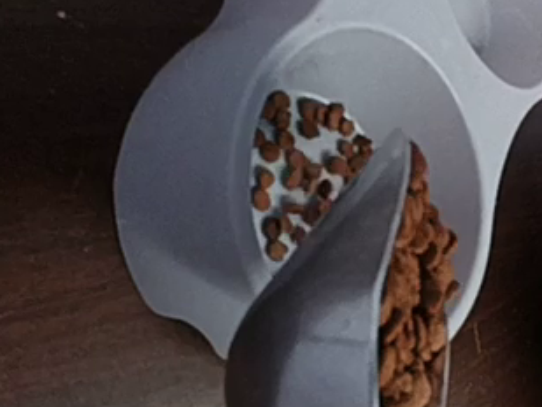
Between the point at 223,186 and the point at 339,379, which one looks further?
the point at 223,186

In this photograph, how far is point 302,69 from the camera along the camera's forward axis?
0.225 m

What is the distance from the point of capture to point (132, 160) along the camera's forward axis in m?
0.198

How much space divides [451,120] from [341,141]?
0.049 meters

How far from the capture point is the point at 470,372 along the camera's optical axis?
0.315 meters

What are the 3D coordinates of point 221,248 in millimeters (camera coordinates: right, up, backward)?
(-15, -13, -174)

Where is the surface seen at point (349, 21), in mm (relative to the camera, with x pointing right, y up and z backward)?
(27, 65, -204)

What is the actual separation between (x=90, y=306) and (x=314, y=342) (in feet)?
0.396

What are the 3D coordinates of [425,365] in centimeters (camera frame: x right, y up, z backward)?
(3.3, -3.6, -12.3)

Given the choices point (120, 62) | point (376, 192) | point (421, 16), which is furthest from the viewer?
point (421, 16)

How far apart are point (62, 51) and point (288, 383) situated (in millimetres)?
148

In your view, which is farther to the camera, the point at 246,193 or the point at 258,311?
the point at 246,193

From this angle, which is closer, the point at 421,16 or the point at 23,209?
the point at 23,209

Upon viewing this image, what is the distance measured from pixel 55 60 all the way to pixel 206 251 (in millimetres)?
84

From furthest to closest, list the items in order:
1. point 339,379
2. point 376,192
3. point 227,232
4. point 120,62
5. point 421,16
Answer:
point 421,16
point 120,62
point 227,232
point 376,192
point 339,379

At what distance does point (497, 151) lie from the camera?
0.256 metres

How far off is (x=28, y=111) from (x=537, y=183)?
1.071 feet

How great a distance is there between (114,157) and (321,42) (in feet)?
0.268

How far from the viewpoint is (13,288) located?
17.8 cm

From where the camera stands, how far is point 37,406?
0.582 feet

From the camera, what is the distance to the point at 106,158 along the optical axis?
200mm

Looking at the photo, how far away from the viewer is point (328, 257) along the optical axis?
105 millimetres

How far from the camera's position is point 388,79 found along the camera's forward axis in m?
0.239
